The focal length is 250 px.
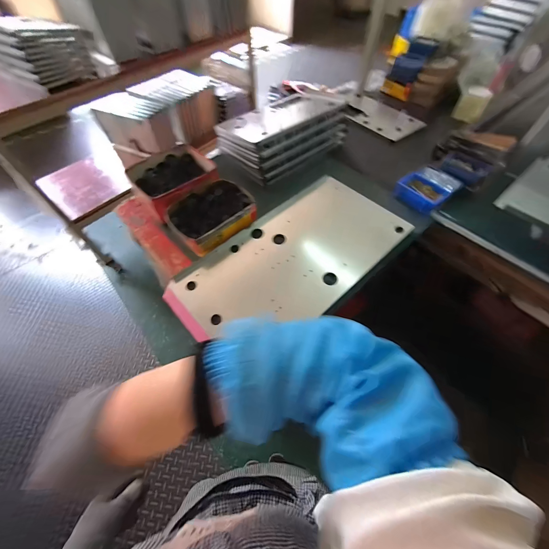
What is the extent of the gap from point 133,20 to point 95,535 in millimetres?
1816

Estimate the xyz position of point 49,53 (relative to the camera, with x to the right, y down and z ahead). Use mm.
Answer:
(-900, -884, 1006)

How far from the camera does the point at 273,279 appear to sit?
71.2 centimetres

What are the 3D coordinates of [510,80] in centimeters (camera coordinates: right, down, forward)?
(112.3, -92.3, 119.7)

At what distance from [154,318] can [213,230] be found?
3.306 feet

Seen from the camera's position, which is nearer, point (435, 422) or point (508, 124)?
point (435, 422)

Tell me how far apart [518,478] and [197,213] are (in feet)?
5.915

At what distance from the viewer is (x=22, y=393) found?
1.284 meters

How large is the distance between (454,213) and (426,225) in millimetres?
253

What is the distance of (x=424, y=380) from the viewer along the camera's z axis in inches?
7.65

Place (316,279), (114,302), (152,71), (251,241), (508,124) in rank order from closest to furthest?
(316,279)
(251,241)
(508,124)
(152,71)
(114,302)

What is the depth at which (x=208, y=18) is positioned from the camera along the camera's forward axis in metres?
1.312

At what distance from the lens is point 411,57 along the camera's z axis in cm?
121.2

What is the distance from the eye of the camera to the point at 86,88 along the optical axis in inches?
43.76

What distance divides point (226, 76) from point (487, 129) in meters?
1.699

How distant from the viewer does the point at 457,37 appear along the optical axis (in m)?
1.265

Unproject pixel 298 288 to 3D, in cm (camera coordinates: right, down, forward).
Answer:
(6.6, 3.8, 69.9)

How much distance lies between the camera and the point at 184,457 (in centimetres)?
56.9

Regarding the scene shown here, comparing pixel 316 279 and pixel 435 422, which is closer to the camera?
pixel 435 422

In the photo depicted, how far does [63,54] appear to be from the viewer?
1.051 meters

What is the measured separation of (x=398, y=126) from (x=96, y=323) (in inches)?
74.25

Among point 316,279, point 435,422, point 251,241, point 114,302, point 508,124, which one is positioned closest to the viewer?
point 435,422

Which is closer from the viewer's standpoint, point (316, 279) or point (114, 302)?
point (316, 279)
